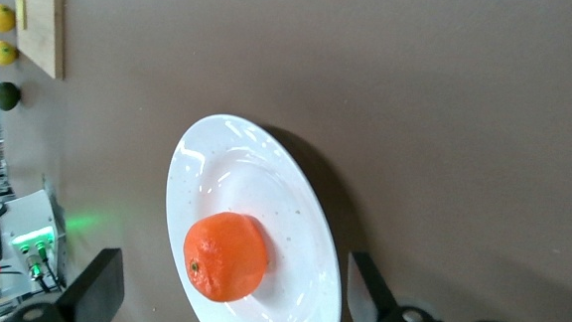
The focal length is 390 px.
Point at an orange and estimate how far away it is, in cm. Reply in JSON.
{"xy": [227, 256], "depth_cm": 30.6}
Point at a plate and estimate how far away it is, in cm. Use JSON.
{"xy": [282, 188], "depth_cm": 31.0}
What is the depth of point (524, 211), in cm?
19.1
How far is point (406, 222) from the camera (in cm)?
24.0
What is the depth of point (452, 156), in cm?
21.6
